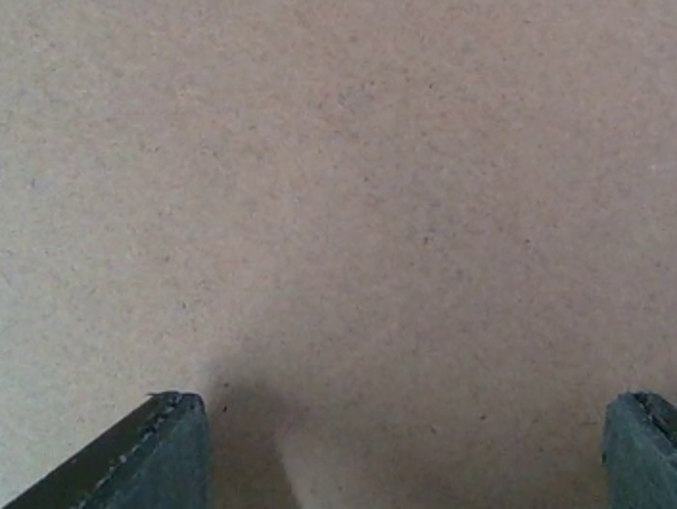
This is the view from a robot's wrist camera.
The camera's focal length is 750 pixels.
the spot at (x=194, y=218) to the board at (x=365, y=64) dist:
3 centimetres
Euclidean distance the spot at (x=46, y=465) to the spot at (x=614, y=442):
8 centimetres
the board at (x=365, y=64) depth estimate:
11 centimetres
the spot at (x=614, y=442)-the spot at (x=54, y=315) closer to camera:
the spot at (x=614, y=442)
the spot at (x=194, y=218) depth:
11 centimetres
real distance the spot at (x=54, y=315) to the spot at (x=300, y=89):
5 centimetres
